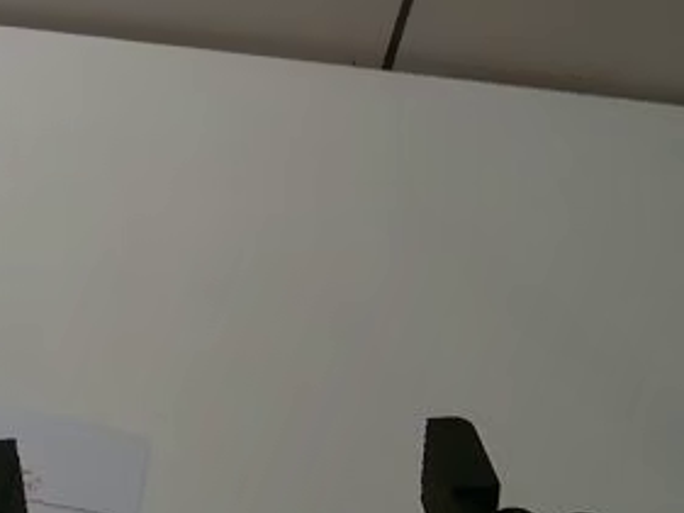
Is it more than 0.5 m from the camera to the surface at (673, 431)? Yes or no?
Answer:
No
How far is it from the surface at (585, 93) over to the surface at (558, 40)? In meters, please. Digits only.
Answer:
0.03
Tell me the distance between the camera and the surface at (337, 113). In meters, please. Digits only.
Answer:
0.39
Report the point-to-point distance between the surface at (337, 113) and the surface at (186, 178). In meters, please. Digits only.
Answer:
0.07
How far back from the lens is the surface at (585, 93)? In meters, please. Digits only.
Answer:
0.44
Which has the lower depth value, the surface at (315, 492) or the surface at (590, 86)?
Answer:
surface at (315, 492)
Compare the depth of the surface at (558, 40) and the surface at (186, 178); which is closer to the camera?
Answer:
surface at (186, 178)
Find the real distance, not the image one, between the surface at (315, 492) and the surface at (590, 86). In meters, please. Digits only.
Answer:
0.24
